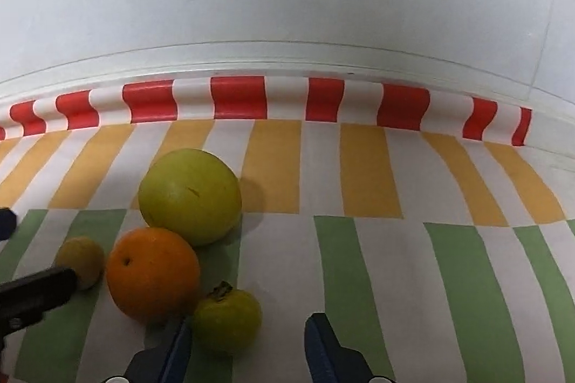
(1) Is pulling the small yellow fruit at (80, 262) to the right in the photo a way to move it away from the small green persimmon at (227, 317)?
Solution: no
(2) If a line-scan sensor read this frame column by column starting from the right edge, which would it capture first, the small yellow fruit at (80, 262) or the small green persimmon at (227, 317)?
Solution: the small green persimmon
